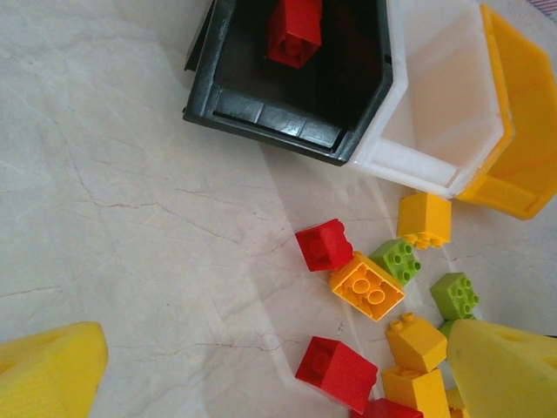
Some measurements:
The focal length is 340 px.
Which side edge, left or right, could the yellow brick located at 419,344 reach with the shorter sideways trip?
right
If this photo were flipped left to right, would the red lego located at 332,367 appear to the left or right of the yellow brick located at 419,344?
right
